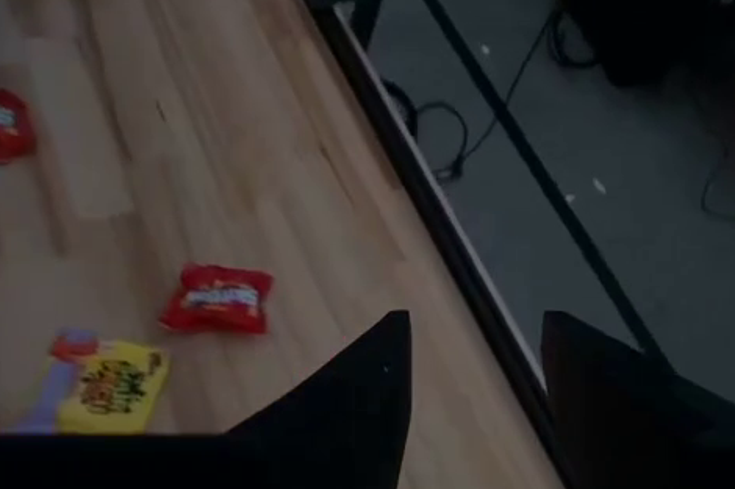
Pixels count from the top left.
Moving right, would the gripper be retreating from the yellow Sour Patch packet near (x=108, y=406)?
Yes

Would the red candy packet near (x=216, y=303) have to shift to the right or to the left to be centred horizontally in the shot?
Right

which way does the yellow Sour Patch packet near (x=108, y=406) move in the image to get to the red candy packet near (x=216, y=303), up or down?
Up

